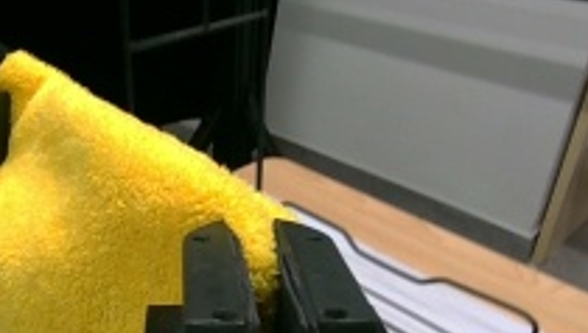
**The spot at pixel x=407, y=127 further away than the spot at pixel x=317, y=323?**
yep

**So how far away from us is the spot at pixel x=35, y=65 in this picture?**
approx. 17.8 cm

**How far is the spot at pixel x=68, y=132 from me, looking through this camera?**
approx. 16.1 cm

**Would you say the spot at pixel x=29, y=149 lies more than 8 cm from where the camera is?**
yep

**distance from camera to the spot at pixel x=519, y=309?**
approx. 47.1 cm

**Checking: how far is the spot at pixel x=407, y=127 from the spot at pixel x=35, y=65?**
approx. 150.2 cm

